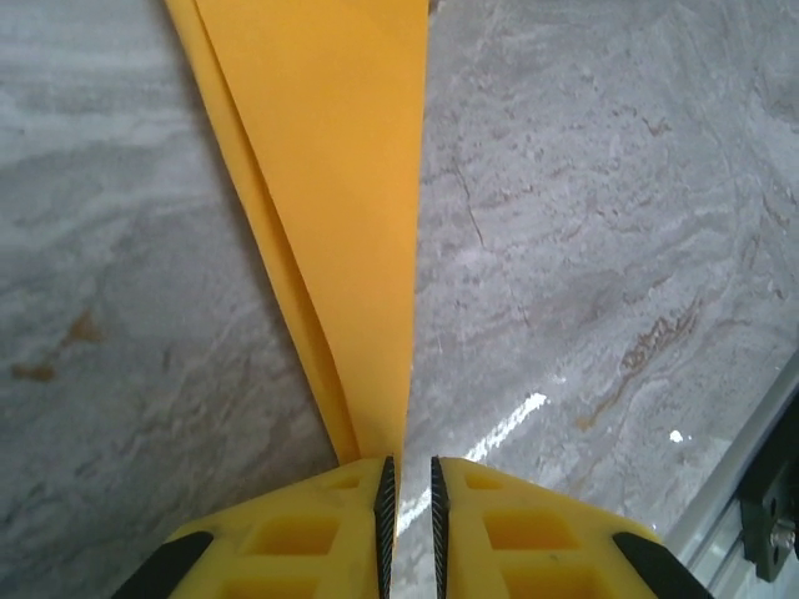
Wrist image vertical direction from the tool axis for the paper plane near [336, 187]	up
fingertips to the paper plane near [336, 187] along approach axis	0.007 m
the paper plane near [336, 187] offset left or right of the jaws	left: 0.012 m
